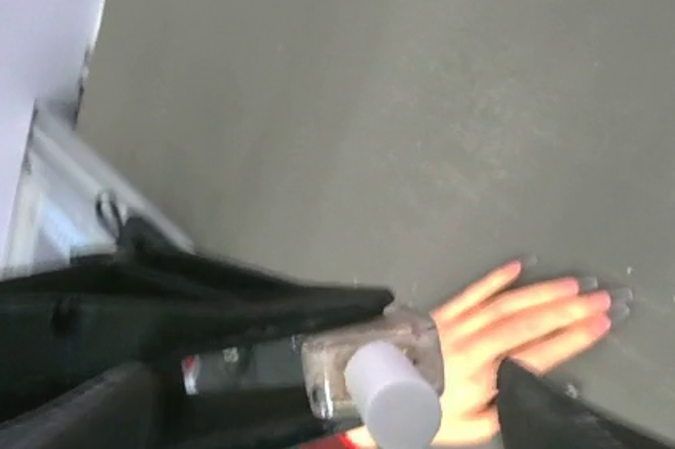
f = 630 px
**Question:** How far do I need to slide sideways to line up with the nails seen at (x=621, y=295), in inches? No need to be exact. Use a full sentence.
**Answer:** Relative to the jaws, the side-to-side position of the nails seen at (x=621, y=295) is 7 in right.

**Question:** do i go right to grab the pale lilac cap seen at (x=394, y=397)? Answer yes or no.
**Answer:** yes

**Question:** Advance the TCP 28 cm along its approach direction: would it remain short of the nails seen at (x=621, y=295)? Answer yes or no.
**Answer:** no

